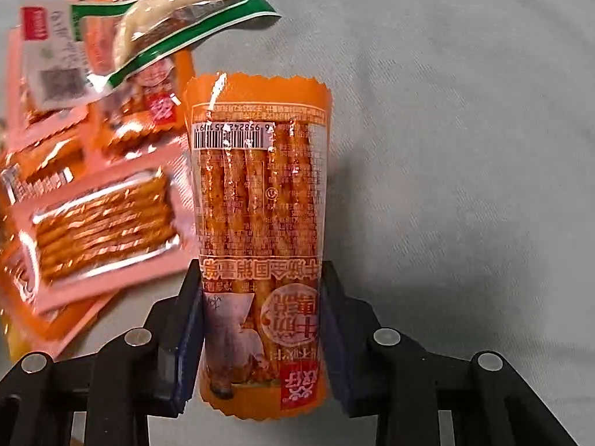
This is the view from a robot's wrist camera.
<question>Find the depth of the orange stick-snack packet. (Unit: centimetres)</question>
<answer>About 9.9 centimeters.</answer>
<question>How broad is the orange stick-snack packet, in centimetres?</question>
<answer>About 3.6 centimeters.</answer>
